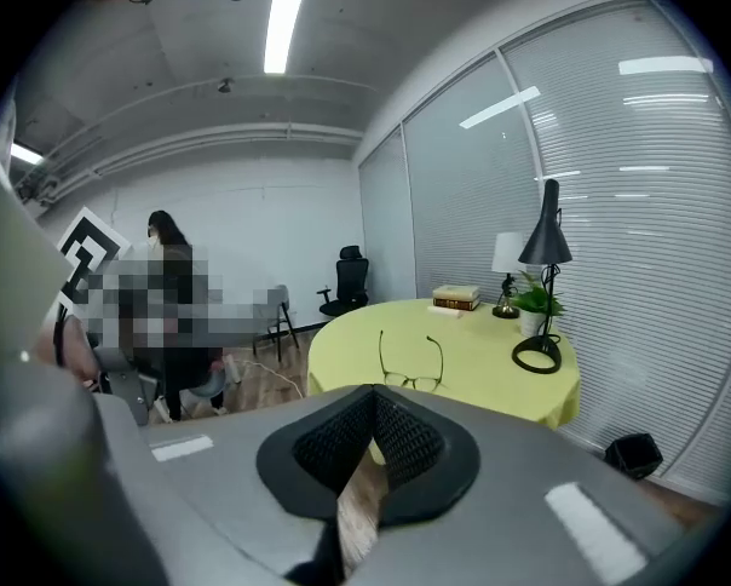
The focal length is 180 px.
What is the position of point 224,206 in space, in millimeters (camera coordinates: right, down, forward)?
(-1904, -1150, 1986)

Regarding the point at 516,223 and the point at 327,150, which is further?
the point at 327,150

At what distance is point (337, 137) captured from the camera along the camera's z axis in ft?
6.645

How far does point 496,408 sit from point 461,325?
0.459 meters

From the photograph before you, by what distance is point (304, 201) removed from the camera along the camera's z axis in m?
2.379

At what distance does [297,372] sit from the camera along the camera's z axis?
168.3cm

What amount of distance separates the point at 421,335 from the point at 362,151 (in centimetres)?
266.5

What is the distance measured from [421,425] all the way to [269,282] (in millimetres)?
2673

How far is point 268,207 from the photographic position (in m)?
2.214

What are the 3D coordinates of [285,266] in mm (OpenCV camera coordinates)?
(-1118, -358, 2418)

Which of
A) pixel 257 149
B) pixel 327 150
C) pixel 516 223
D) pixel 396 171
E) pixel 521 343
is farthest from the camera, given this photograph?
pixel 327 150

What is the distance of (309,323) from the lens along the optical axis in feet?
8.730

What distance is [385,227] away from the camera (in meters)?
2.082

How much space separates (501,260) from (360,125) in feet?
9.237

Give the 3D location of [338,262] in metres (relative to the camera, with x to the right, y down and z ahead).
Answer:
(-0.395, -0.445, 2.601)

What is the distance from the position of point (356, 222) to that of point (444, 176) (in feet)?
5.559

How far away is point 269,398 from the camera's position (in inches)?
51.31

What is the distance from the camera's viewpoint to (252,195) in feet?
6.909

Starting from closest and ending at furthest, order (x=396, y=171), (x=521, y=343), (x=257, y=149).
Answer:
(x=521, y=343) < (x=396, y=171) < (x=257, y=149)

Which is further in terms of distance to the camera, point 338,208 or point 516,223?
point 338,208

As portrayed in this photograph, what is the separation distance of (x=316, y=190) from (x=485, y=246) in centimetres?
236.4

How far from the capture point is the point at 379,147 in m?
1.858
